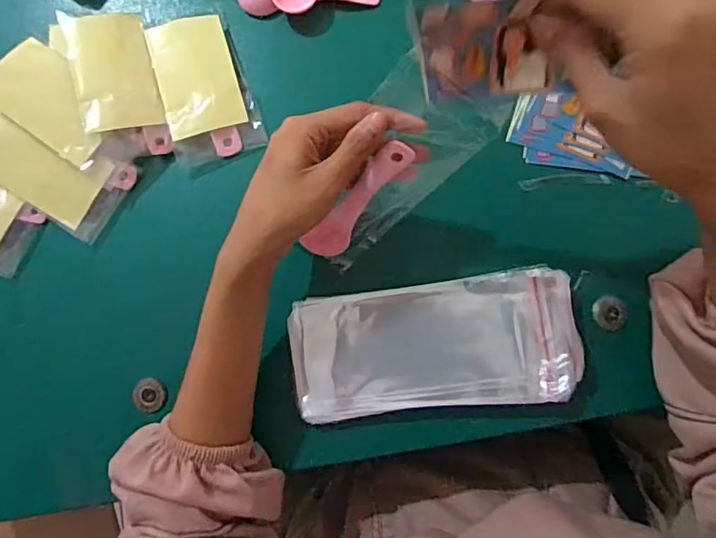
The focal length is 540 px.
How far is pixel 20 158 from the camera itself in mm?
401

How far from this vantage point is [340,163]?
0.314 m

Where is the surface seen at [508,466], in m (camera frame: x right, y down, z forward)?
(0.128, 0.168, 0.480)

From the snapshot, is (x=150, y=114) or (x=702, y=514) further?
(x=150, y=114)

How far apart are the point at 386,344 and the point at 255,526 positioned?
0.474 feet

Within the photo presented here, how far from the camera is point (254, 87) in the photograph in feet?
1.382

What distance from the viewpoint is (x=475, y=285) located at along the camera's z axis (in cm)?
38.5

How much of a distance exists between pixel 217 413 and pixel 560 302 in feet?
0.779

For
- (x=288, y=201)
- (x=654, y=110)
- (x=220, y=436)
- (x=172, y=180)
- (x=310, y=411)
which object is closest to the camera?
(x=654, y=110)

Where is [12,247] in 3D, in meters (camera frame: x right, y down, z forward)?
(-0.270, -0.017, 0.418)

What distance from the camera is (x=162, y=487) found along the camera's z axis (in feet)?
1.070

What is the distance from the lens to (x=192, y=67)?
16.44 inches

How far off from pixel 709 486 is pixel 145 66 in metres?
0.479

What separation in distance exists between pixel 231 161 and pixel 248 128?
1.17 inches

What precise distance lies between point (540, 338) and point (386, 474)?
20.5 centimetres

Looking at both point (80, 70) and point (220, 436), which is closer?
point (220, 436)

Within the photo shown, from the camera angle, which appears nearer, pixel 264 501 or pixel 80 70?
pixel 264 501

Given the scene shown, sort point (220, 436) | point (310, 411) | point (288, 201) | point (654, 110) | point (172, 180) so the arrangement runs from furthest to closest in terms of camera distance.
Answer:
point (172, 180)
point (310, 411)
point (220, 436)
point (288, 201)
point (654, 110)

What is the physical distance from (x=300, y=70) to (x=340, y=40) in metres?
0.041

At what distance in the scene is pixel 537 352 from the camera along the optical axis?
375mm

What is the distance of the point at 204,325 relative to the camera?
1.085ft

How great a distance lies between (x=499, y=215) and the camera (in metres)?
0.412

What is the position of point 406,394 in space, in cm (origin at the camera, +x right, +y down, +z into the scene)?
(3.4, 8.7, 38.7)
